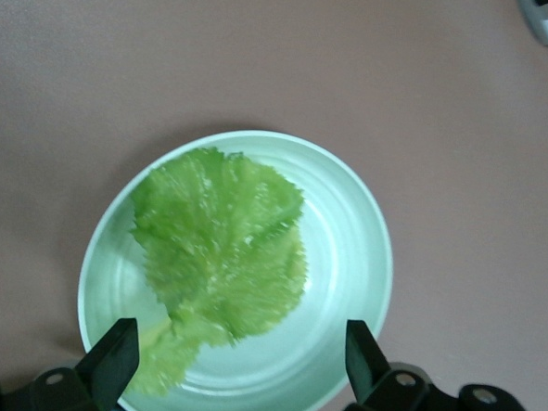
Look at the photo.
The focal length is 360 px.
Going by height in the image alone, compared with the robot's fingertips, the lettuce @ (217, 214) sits higher.
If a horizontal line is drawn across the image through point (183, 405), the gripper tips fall above it.
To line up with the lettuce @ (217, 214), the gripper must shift left.
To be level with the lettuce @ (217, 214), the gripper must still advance 0.057 metres.
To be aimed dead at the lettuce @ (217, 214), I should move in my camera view up.
